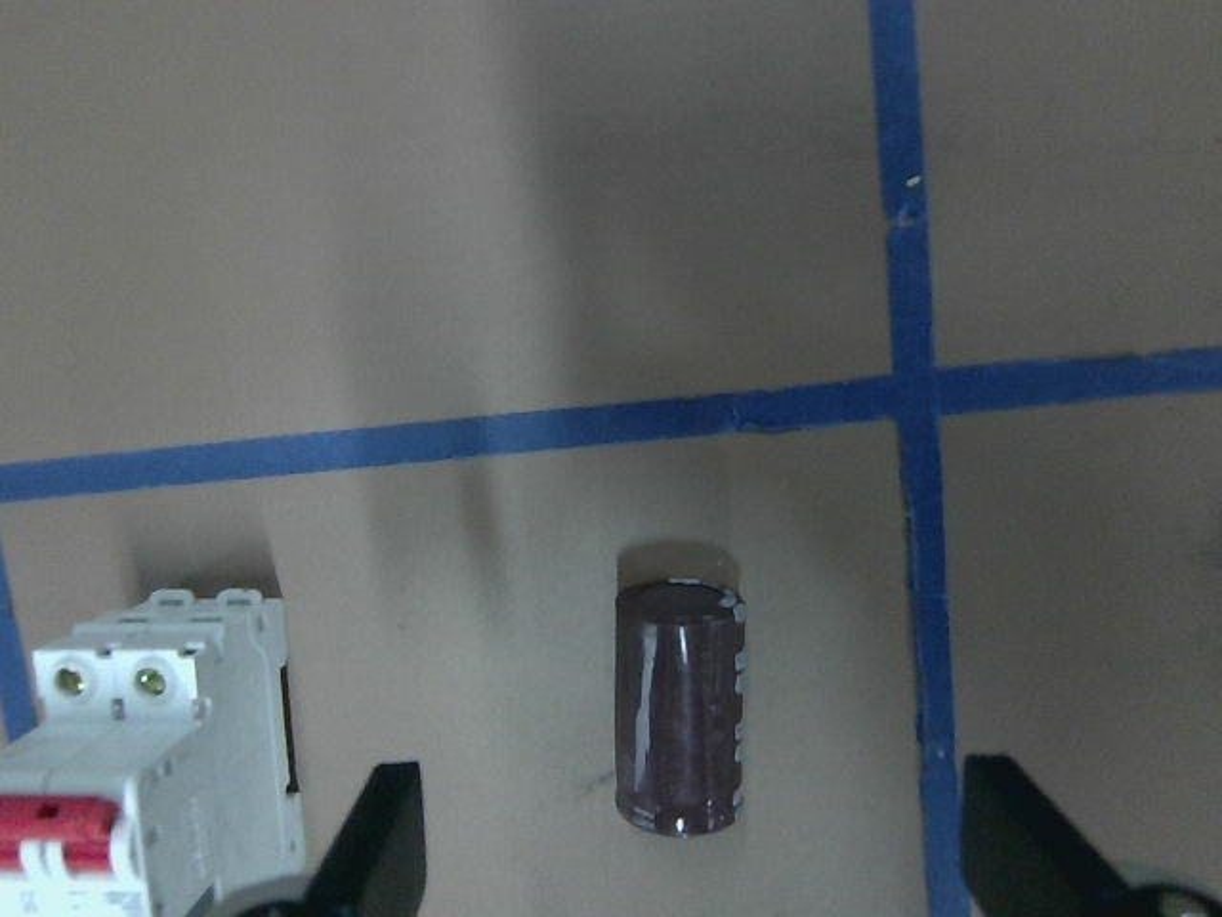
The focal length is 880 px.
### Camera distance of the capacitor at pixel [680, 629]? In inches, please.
7.7 inches, roughly.

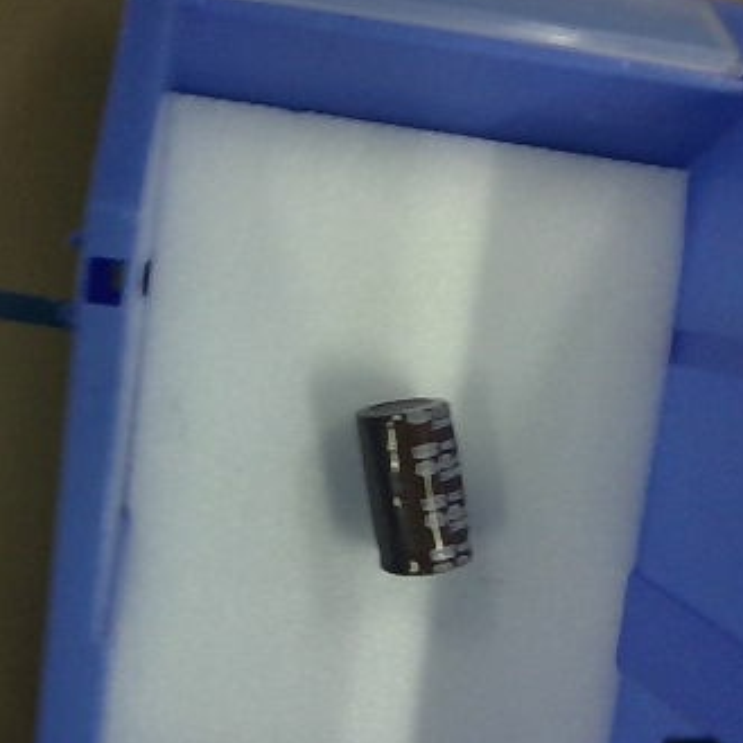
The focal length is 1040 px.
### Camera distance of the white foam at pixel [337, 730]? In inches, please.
14.4 inches, roughly.

